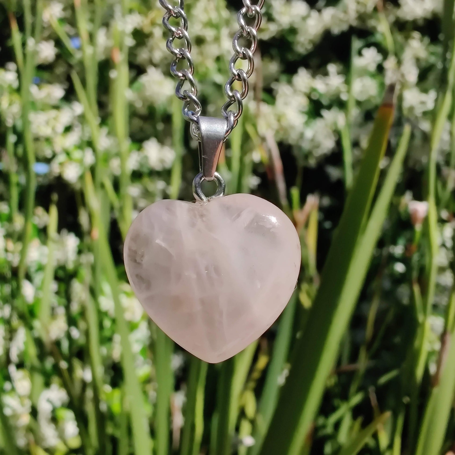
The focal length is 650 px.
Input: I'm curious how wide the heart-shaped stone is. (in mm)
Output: 24
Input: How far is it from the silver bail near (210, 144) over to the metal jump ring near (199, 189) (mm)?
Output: 7
